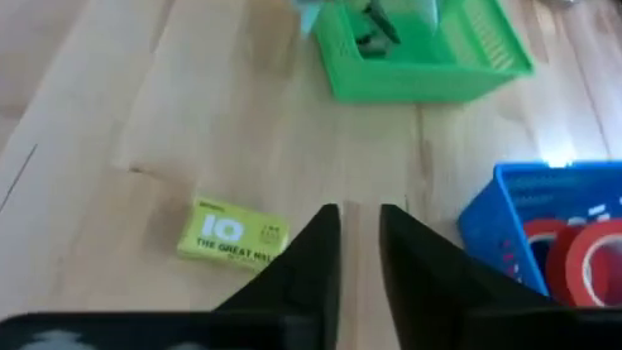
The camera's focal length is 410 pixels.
**Question:** Please estimate how far the spot at pixel (105,0) lies from the green bin seen at (470,38).
**Answer:** The distance is about 10.7 inches.

**Question:** So how far away from us is the green bin seen at (470,38) in this picture?
**Answer:** Close to 13.0 inches.

**Question:** In this picture, how far from the camera is the spot at pixel (14,72)?
**Answer:** Close to 8.7 inches.

